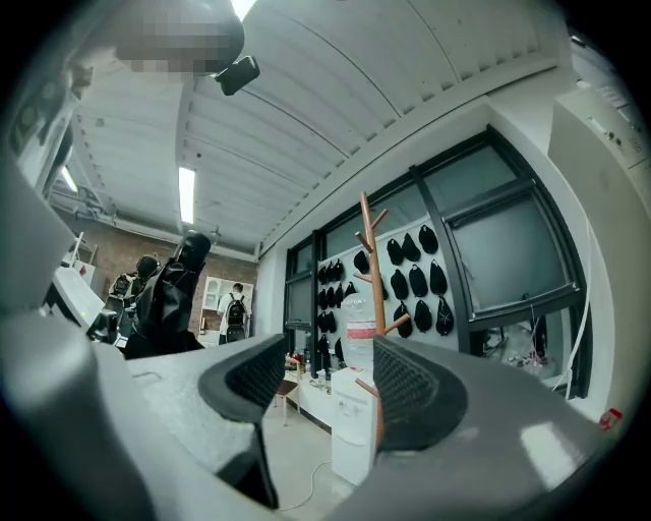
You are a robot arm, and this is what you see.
Euclidean the surface at 461,285–the coat rack at pixel 372,265: 85.4cm
farther item, the surface at 462,204 vs the coat rack at pixel 372,265: the surface at 462,204
the surface at 234,128 depth estimate: 114.5cm
nearer of the surface at 287,282 and the surface at 461,285: the surface at 461,285
farther of the surface at 221,199 and the surface at 390,290: the surface at 221,199
